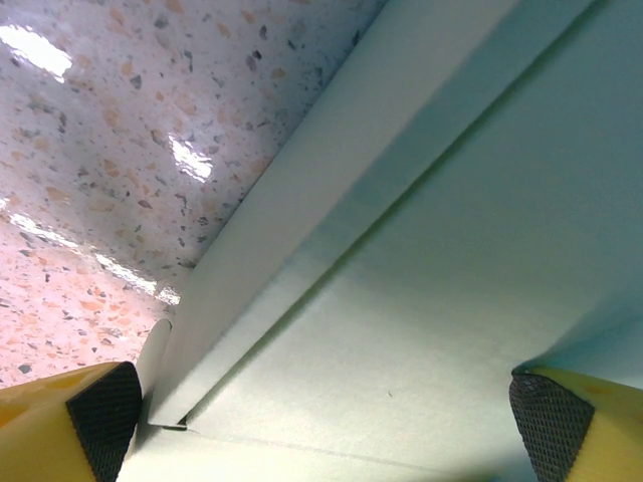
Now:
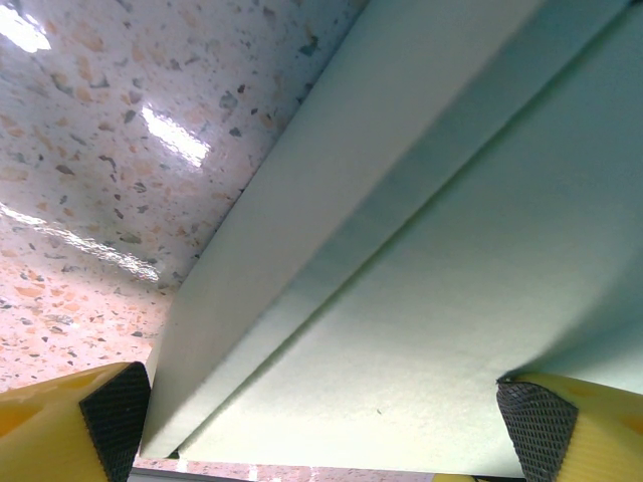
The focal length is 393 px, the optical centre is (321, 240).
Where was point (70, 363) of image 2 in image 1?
hidden
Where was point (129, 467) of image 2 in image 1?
on the gripper
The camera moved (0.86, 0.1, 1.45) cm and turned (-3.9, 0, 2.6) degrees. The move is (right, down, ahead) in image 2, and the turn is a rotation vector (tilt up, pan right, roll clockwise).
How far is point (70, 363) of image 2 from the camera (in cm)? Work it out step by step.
Same point in image 1: hidden, so can't triangulate
Estimated depth: about 12.1 cm
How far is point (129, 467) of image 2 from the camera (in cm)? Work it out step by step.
Same point in image 1: it moves with the camera, so can't triangulate
Estimated depth: about 8.6 cm
